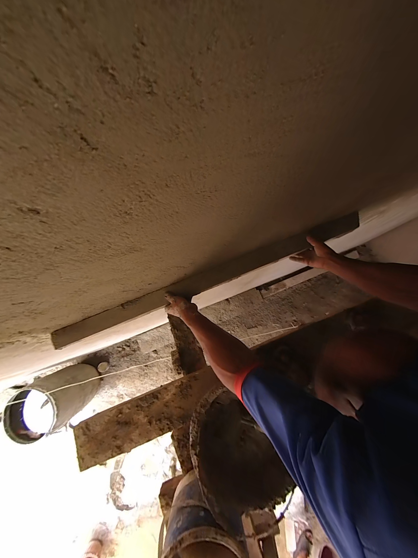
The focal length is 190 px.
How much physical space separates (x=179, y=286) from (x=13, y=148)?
0.51 m

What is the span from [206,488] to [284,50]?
64.8 centimetres

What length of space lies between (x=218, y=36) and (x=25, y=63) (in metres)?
0.10

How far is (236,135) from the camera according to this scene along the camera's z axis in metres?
0.18

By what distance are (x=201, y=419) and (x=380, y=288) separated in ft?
1.64

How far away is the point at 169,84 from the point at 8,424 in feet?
8.48

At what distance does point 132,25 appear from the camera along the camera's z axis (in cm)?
9.4

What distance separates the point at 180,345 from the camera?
676 mm

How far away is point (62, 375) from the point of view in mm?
1907

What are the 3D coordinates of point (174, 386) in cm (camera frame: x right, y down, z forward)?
(-10.6, 32.5, 58.3)

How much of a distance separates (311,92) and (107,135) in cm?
17.4

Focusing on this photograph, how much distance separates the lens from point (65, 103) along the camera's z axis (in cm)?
11.2

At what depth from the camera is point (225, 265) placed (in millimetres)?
612

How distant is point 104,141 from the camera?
0.14 metres

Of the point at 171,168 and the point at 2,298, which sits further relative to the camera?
the point at 2,298

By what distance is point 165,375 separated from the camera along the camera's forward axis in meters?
2.43

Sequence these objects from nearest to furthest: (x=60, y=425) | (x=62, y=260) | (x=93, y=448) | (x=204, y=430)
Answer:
(x=62, y=260) → (x=204, y=430) → (x=93, y=448) → (x=60, y=425)

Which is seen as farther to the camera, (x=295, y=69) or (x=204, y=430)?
(x=204, y=430)

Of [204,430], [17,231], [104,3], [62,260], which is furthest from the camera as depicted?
[204,430]

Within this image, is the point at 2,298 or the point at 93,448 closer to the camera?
the point at 2,298

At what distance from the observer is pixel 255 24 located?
0.362ft

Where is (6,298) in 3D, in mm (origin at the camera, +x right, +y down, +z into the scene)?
(-311, 29, 296)

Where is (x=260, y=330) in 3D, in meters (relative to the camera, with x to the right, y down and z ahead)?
(0.674, 0.663, 2.489)
